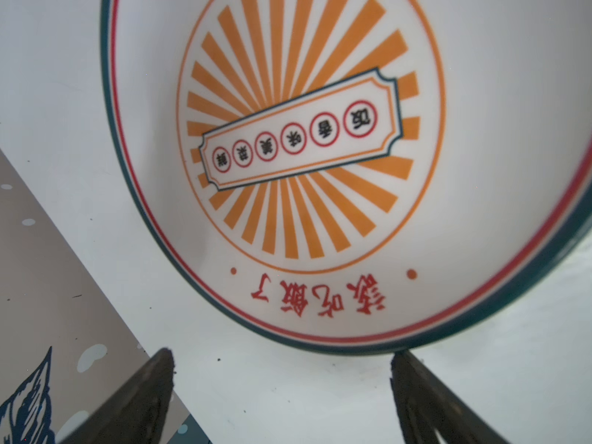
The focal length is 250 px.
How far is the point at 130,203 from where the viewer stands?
16.1 cm

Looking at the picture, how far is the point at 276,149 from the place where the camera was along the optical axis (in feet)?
0.35

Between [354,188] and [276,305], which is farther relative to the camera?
[276,305]

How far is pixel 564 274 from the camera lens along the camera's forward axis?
0.08m

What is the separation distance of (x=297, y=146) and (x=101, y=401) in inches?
11.78

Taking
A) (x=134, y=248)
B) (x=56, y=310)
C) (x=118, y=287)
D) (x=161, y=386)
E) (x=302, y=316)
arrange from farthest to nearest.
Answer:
(x=56, y=310) > (x=118, y=287) > (x=134, y=248) > (x=302, y=316) > (x=161, y=386)

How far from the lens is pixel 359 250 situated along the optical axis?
0.10m

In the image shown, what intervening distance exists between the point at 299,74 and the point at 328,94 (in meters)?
0.01

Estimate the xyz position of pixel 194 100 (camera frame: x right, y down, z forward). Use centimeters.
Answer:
(-4.9, -5.4, 11.5)

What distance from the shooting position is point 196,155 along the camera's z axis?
4.92 inches

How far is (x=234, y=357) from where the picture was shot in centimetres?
16.4

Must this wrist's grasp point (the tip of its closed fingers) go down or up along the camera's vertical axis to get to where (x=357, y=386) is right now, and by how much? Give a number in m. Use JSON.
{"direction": "down", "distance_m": 0.027}

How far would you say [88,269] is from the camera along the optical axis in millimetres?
218

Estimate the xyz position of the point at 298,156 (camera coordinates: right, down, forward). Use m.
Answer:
(0.000, -0.025, 0.104)

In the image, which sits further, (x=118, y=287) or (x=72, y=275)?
(x=72, y=275)

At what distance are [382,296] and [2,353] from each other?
0.32m

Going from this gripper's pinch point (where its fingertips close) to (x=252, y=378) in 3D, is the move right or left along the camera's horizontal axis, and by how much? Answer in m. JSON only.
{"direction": "left", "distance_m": 0.022}

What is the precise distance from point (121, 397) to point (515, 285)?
0.12 meters

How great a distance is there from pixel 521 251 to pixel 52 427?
34.2 centimetres

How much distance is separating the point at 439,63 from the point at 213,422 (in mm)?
258

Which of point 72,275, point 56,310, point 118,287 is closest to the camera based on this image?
point 118,287

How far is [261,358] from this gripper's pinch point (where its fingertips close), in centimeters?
6.5

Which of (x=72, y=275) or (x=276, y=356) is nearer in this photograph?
(x=276, y=356)

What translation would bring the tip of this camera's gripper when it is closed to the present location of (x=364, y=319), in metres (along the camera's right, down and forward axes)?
(0.034, -0.013, 0.008)

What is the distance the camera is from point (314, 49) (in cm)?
8.9

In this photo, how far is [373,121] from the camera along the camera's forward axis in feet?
0.29

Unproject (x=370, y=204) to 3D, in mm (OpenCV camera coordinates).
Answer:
(28, -7, 97)
